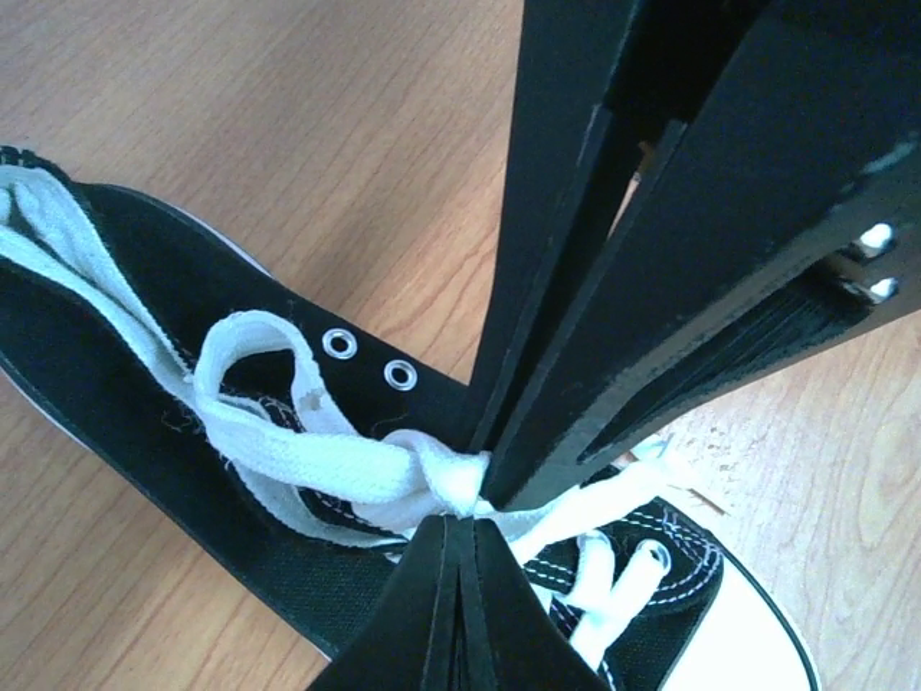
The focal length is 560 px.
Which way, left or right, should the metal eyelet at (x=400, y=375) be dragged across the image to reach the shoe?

Left

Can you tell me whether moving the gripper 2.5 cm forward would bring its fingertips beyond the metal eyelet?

No

